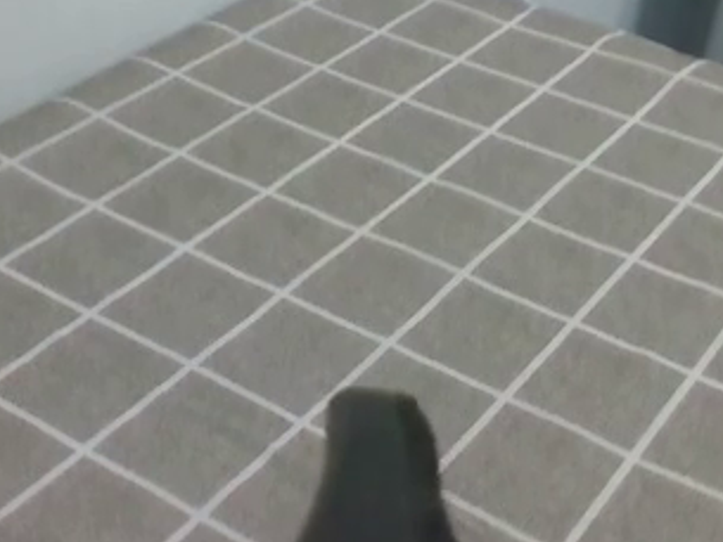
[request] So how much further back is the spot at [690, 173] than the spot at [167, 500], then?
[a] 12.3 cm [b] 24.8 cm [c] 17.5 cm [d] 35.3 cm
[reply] c
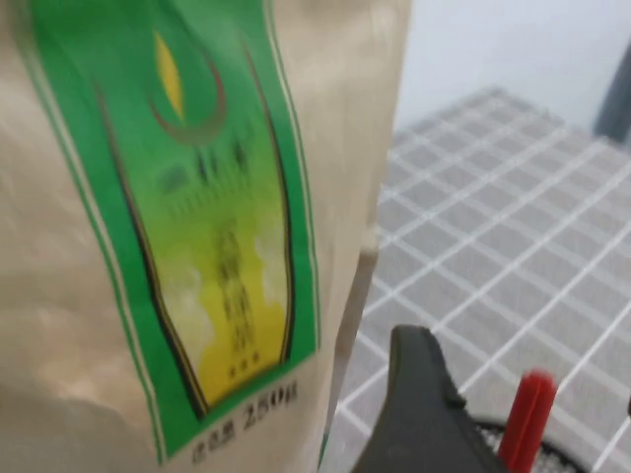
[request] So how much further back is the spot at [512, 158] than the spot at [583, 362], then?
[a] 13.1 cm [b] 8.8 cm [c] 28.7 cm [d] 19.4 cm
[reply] d
